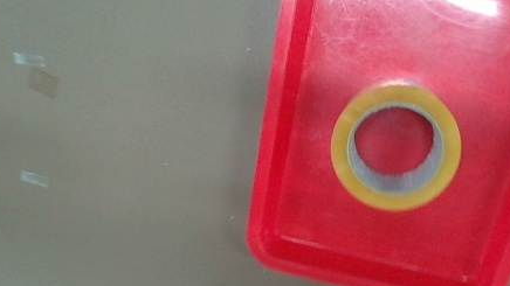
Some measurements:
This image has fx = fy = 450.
1. Poking the tape located at (x=385, y=192) so it moves away from the image's vertical centre line: right or left side?
left
2. Should someone behind the camera, looking the same way, grab the plain red tray located at (x=497, y=23) with their left or right hand if they want to reach across their body?
left
